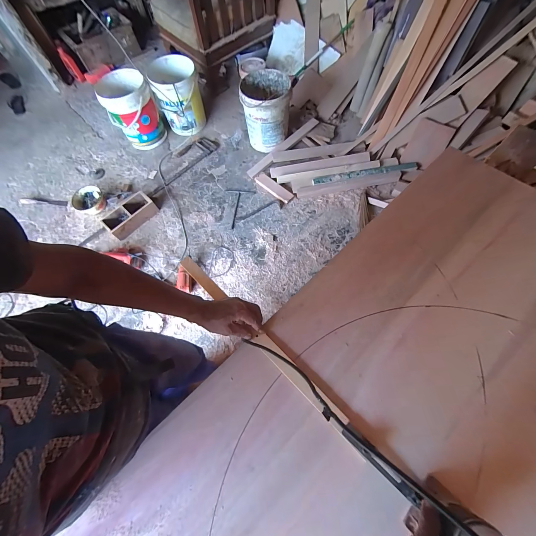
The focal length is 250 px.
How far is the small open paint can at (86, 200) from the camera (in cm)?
159.2
